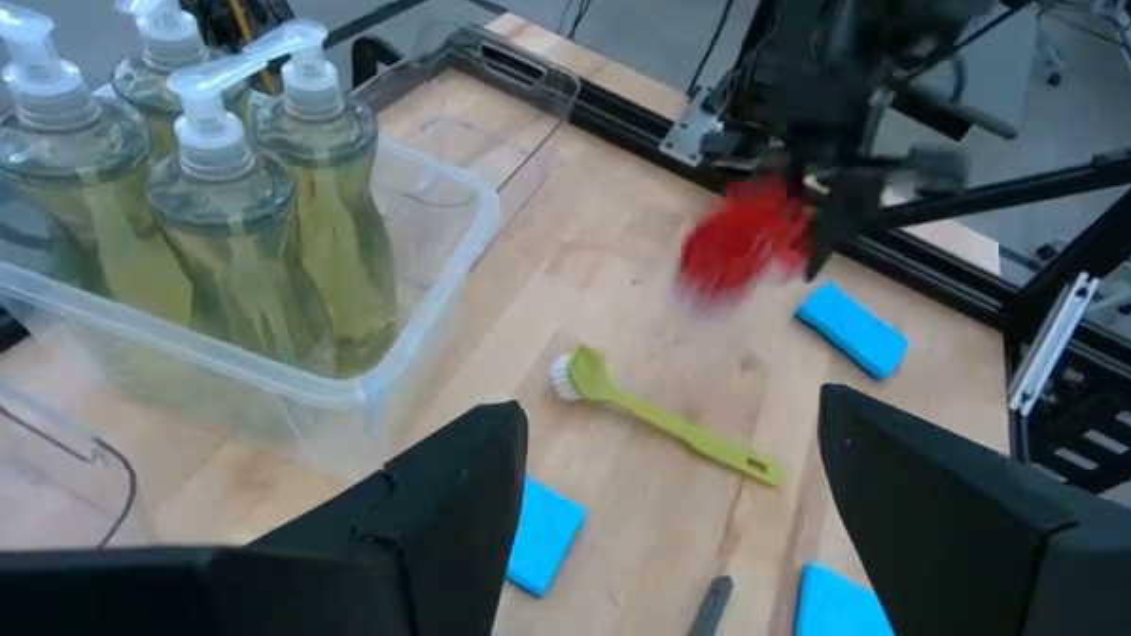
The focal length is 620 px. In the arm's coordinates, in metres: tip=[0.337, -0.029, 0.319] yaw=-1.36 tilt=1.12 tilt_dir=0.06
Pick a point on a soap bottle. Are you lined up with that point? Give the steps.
Soap bottle: at (220, 190)
Going straight down, the gripper lands: below the picture
Error right in the picture ≈ -0.158 m
Error up in the picture ≈ 0.164 m
Picture right, in the arm's axes = (cos(yaw), sin(yaw)) = (cos(-1.36), sin(-1.36)) = (0.209, -0.978)
Picture up, in the arm's axes = (-sin(yaw), cos(yaw)) = (0.978, 0.209)
Move = error right * picture right + error up * picture up = -0.158 * (0.209, -0.978) + 0.164 * (0.978, 0.209) = (0.127, 0.189) m
Goal = tip + move = (0.337, -0.029) + (0.127, 0.189) = (0.464, 0.160) m
Length of the move = sqrt(0.127^2 + 0.189^2) = 0.228 m
Lined up (within 0.02 m)? 0.228 >= 0.02, so no
